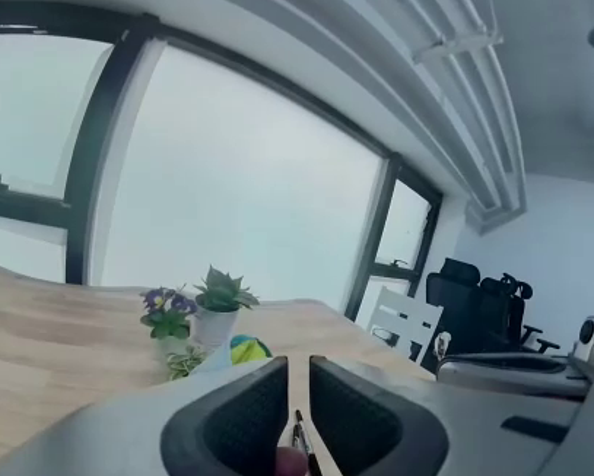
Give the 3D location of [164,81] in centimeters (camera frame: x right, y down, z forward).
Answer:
(-58.7, -71.3, 78.5)

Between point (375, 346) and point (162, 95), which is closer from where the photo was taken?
point (375, 346)

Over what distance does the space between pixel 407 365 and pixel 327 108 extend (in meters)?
1.307

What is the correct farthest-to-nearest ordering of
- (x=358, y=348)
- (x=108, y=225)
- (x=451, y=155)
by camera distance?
(x=451, y=155)
(x=108, y=225)
(x=358, y=348)

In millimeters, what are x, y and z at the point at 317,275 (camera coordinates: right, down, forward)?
(137, 249, 1444)

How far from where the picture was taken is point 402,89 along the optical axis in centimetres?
109.1

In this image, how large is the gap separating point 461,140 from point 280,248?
5.163ft

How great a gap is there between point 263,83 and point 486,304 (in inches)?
85.77

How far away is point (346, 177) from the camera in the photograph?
1.432 m

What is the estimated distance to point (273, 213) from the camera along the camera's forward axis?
1.202 meters

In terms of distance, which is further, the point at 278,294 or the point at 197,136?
the point at 278,294

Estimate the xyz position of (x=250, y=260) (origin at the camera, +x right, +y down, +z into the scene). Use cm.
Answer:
(-25.5, 12.3, 117.6)

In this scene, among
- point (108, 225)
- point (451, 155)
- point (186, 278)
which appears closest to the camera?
point (108, 225)

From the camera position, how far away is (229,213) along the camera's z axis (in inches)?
42.27

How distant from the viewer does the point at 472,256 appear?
7.854 feet

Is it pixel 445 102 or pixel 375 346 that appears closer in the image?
pixel 375 346

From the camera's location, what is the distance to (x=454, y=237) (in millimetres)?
1880

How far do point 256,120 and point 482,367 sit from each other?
1.217 m

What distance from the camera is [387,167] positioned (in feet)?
5.044

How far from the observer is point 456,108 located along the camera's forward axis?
1067mm

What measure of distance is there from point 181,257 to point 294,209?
662mm

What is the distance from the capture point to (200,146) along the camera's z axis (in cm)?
94.0

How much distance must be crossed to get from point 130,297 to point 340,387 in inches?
27.21
